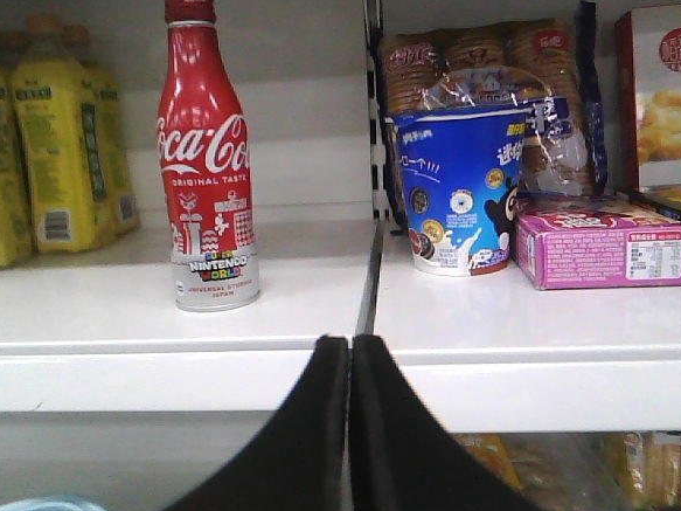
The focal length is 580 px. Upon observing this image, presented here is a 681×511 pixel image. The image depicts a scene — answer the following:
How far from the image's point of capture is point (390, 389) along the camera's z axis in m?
0.093

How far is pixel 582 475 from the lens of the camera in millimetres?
506

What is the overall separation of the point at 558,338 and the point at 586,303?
0.183 feet

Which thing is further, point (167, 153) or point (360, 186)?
point (360, 186)

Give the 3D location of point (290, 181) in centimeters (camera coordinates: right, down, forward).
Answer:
(-5.4, -8.0, 62.3)

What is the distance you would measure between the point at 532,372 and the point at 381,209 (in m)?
0.383

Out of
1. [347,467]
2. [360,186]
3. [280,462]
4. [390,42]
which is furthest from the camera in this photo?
[360,186]

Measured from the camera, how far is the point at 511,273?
380mm

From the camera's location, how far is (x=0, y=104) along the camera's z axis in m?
0.488

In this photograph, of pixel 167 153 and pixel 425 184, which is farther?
pixel 425 184

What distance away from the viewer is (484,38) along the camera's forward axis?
0.513 m

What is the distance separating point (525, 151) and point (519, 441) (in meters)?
0.276

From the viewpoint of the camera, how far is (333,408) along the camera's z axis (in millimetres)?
88

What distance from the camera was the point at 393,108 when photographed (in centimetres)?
52.2

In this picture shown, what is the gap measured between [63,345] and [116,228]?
29.1 centimetres

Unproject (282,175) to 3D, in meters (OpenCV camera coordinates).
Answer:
(-0.063, -0.086, 0.622)

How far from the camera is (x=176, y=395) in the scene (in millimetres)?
296

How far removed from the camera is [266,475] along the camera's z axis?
0.231 ft

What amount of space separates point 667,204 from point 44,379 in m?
0.376

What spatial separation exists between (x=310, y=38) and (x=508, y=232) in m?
0.320

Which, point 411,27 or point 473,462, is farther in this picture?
point 411,27

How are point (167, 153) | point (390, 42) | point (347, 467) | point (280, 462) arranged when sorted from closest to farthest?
point (280, 462), point (347, 467), point (167, 153), point (390, 42)

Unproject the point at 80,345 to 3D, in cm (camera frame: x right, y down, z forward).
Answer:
(-13.7, 4.7, 31.1)
